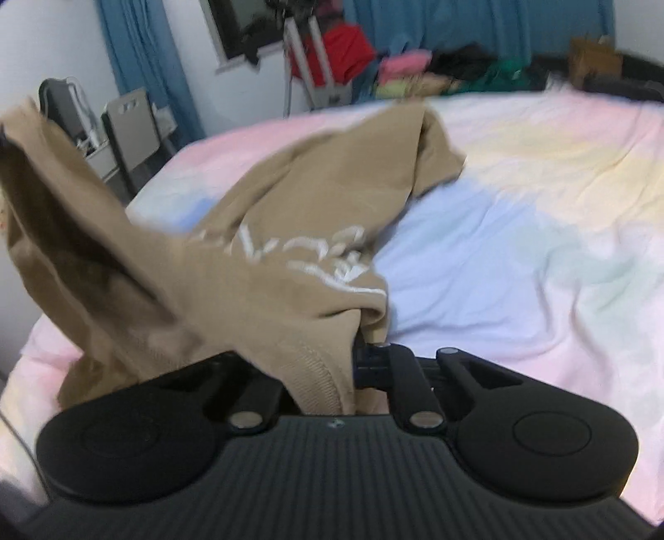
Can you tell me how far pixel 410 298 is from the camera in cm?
21.6

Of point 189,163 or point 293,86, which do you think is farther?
point 293,86

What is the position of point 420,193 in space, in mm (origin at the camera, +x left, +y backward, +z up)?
(-85, -304, 68)

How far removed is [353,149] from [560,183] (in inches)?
9.22

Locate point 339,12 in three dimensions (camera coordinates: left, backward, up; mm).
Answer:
(-11, -1229, 1292)

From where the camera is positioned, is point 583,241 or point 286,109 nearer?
point 583,241

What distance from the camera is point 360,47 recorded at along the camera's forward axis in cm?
104.9

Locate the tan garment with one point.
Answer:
(249, 257)

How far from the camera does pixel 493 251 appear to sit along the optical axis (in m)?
0.23

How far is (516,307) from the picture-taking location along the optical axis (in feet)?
0.61

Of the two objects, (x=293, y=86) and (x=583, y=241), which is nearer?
(x=583, y=241)

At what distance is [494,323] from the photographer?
182 millimetres

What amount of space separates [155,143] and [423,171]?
1487mm

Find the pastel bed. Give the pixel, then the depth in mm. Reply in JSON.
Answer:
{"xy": [518, 207], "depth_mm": 259}

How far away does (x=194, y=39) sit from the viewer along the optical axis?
4.398 feet

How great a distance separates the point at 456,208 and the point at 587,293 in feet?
0.49

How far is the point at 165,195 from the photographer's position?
49.6 cm

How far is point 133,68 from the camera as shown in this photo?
1.33 meters

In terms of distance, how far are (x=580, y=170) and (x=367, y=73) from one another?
3.934 ft
